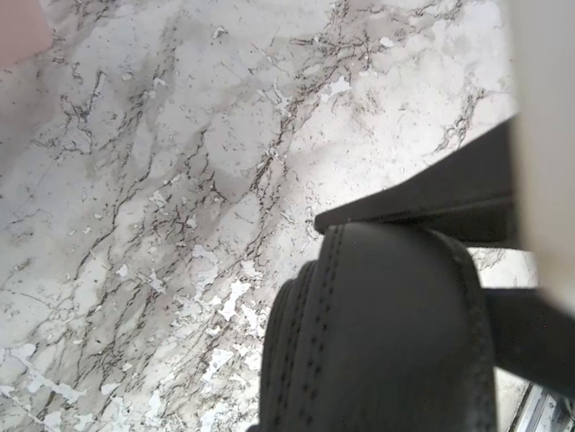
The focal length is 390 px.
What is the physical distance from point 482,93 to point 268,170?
0.847 feet

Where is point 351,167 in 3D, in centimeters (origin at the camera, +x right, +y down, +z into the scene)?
(5.7, -3.8, 33.1)

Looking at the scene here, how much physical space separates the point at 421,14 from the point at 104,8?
286 millimetres

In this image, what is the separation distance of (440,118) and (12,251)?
0.35 meters

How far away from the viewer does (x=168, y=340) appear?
26.8cm

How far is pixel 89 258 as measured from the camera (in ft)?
0.87

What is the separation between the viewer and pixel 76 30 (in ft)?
0.95

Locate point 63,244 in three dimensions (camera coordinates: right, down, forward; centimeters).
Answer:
(-13.3, 1.6, 26.3)

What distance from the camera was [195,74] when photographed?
307mm

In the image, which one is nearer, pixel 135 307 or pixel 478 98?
pixel 135 307

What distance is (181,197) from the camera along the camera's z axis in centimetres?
28.7

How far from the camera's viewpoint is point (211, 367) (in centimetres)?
27.2

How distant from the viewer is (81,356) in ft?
0.83

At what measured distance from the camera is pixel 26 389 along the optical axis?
24.4 cm

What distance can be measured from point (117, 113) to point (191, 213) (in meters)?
0.08

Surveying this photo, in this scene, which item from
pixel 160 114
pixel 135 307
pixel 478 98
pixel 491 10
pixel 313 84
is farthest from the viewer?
pixel 491 10

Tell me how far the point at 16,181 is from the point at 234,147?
13.2 cm

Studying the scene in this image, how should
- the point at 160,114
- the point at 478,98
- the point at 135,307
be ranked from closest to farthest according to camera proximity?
the point at 135,307 < the point at 160,114 < the point at 478,98

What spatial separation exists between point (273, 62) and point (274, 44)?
16 mm

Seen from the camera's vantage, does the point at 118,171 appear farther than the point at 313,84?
No

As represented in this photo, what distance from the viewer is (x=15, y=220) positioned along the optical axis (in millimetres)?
258

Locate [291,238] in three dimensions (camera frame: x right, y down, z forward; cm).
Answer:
(0.5, 1.7, 30.4)

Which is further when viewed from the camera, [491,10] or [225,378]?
[491,10]
